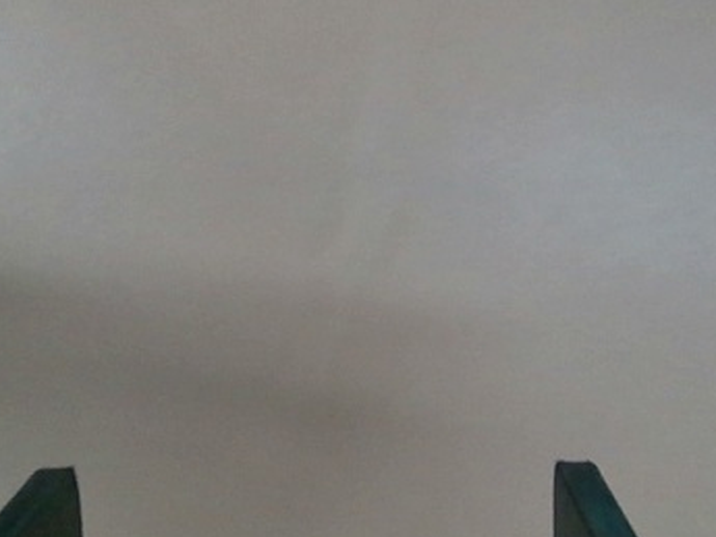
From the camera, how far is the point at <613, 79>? Approximately 58.1 centimetres
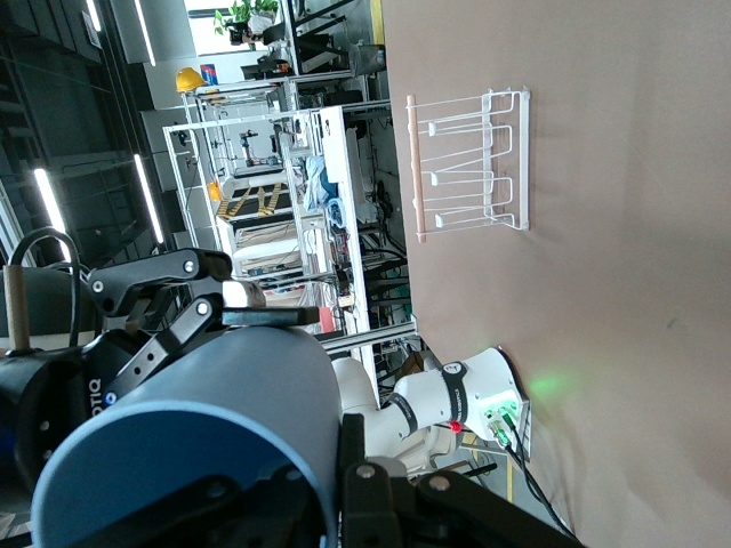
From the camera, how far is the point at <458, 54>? Approximately 90.1 centimetres
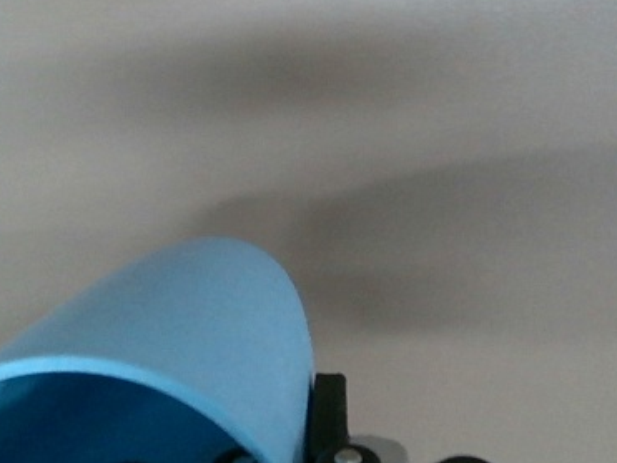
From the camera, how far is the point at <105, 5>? Approximately 23.5 centimetres
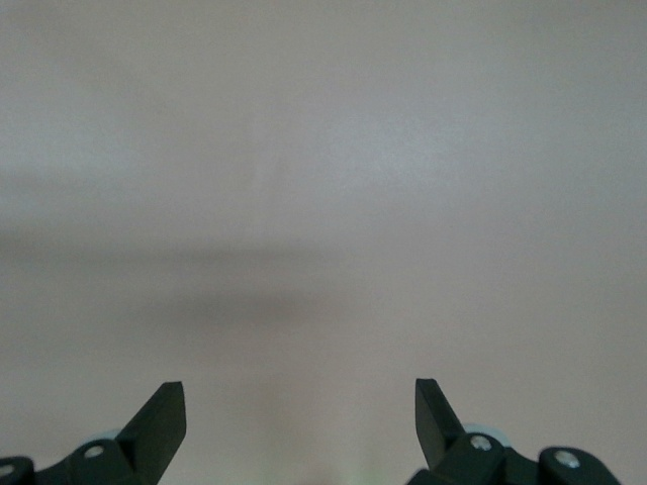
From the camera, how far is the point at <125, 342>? Approximately 67.4 centimetres
